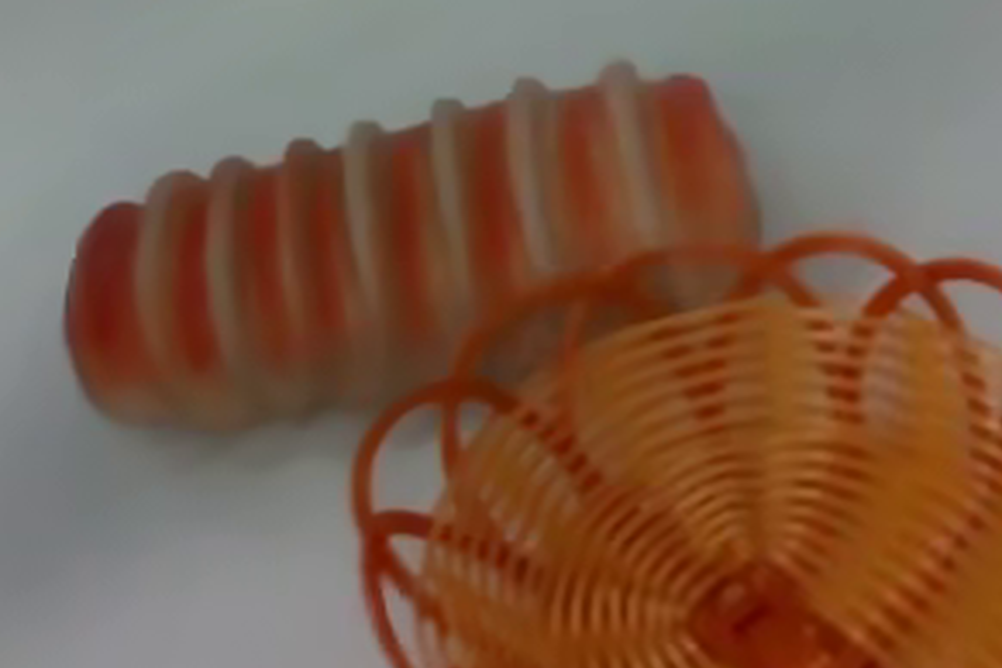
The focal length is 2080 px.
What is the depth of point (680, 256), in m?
0.400
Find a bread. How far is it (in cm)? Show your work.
Location: (401, 239)
Endpoints: (70, 345), (746, 165)
Apparent size = sqrt((746 - 70)^2 + (345 - 165)^2) = 700 px
Physical size: about 14.2 cm
Distance from the camera = focal length * physical size / apparent size = 2080 * 14.2 / 700 = 42.2 cm
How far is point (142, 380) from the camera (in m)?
0.422
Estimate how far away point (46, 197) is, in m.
0.526
